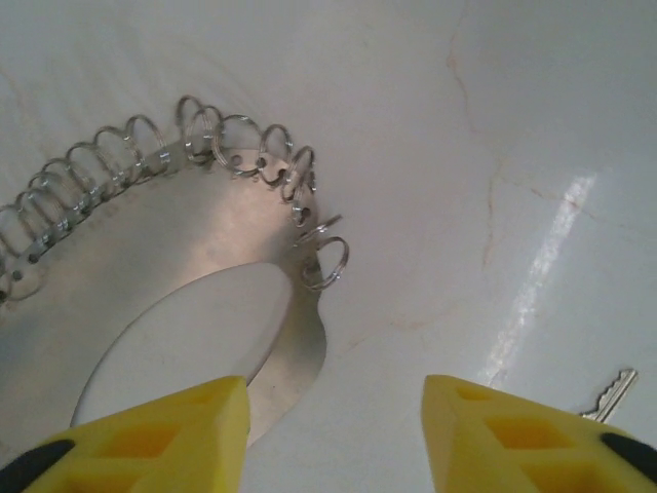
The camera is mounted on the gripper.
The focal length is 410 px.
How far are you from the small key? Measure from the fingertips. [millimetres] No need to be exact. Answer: 145
